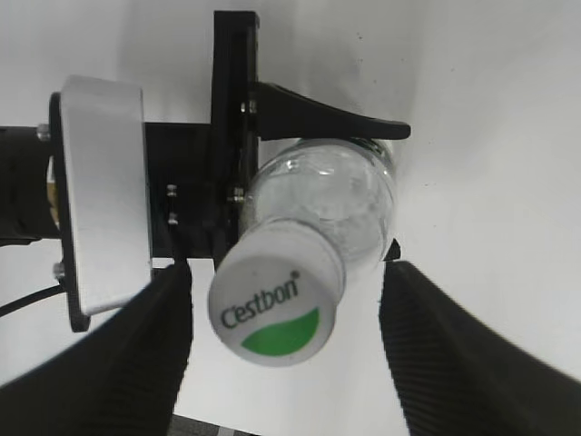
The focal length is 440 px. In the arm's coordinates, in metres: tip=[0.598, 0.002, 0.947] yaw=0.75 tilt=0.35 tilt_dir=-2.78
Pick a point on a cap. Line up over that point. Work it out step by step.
Cap: at (277, 298)
Going straight down, the gripper lands at: (288, 295)
Error right in the picture ≈ 0.005 m (measured parallel to the ground, though from here the point appears left of the landing spot)
Error up in the picture ≈ 0.012 m
Picture right, in the arm's axes = (cos(yaw), sin(yaw)) = (cos(0.75), sin(0.75)) = (0.732, 0.682)
Picture up, in the arm's axes = (-sin(yaw), cos(yaw)) = (-0.682, 0.732)
Move = error right * picture right + error up * picture up = 0.005 * (0.732, 0.682) + 0.012 * (-0.682, 0.732) = (-0.005, 0.012) m
Goal = tip + move = (0.598, 0.002) + (-0.005, 0.012) = (0.593, 0.014) m
Length of the move = sqrt((-0.005)^2 + 0.012^2) = 0.013 m
Lined up already (within 0.02 m)? 0.013 < 0.02, so yes
